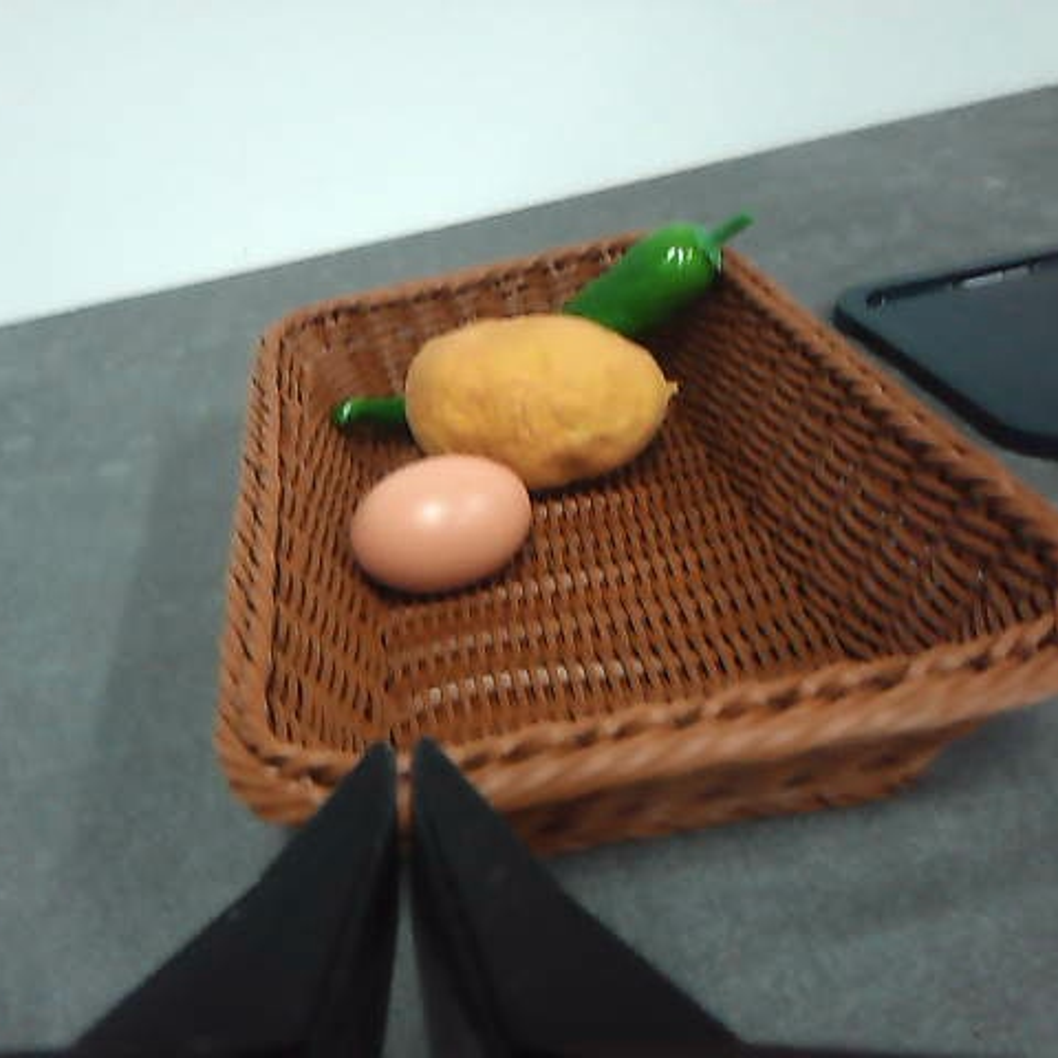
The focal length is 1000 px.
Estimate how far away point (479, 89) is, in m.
0.667
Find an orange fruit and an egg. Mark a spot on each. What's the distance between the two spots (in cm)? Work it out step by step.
Orange fruit: pixel (541, 397), depth ≈ 33.5 cm
Egg: pixel (439, 523), depth ≈ 30.8 cm
Offset across the image ≈ 5.5 cm
Depth offset = 33.5 - 30.8 = 2.7 cm
Straight-line distance = √(offset across the image² + depth offset²) = √(5.5² + 2.7²) = 6.1 cm
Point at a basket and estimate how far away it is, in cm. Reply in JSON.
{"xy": [322, 640], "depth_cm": 27.9}
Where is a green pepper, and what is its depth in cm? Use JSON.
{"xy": [653, 272], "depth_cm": 38.0}
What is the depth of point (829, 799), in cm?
24.2
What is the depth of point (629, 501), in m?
0.357
